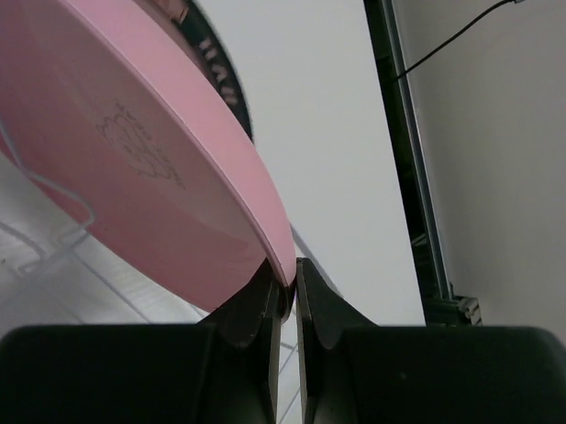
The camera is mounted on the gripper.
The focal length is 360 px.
Operator: Depth reading at pixel (x=160, y=50)? (in cm)
Robot: 8.8 cm
Operator: How far is pixel (x=507, y=312) from me, looking through this camera? (in cm)
Robot: 69.1 cm
Operator: how far away is pixel (x=449, y=212) from the camera in this shot
(in cm)
Robot: 71.9 cm
Operator: Of the two, pixel (x=433, y=294) and pixel (x=23, y=259), which one is farther back?
Robot: pixel (x=433, y=294)
Operator: At what distance from the camera does pixel (x=103, y=301) appear? (in cm)
Robot: 28.2 cm
Operator: is pixel (x=537, y=296) further away than 30 cm from cam
Robot: yes
